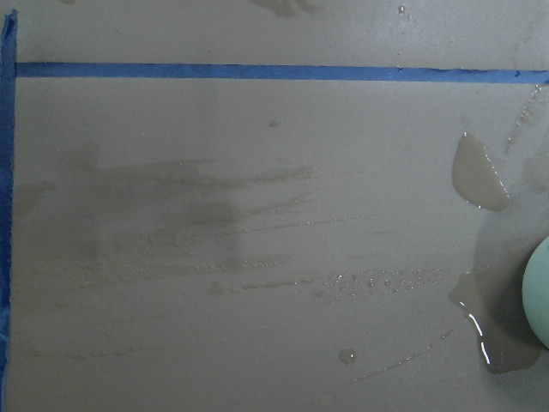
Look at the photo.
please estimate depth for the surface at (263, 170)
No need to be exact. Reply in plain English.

That's 11 in.

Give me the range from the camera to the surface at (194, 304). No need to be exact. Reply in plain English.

I'd estimate 11 in.

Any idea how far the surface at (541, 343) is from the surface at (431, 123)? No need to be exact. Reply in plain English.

I'd say 7 in.

